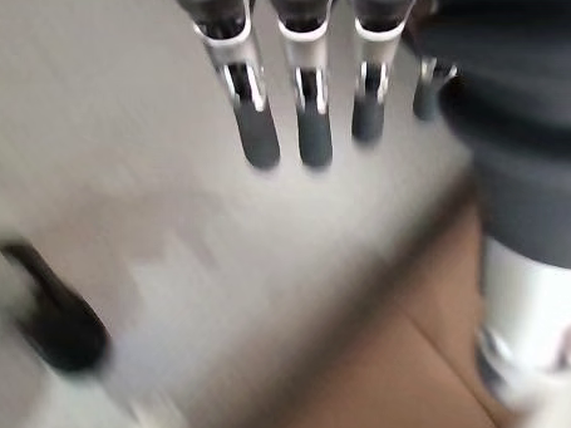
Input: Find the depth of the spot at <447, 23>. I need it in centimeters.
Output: 7.5 centimeters
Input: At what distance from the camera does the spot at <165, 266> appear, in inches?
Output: 24.2 inches
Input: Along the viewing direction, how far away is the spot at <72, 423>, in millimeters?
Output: 563 millimeters
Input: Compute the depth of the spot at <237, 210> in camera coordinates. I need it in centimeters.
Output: 64.3 centimeters
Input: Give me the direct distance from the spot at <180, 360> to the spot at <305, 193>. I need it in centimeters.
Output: 32.5 centimeters
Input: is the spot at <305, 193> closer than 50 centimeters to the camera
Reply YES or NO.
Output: NO
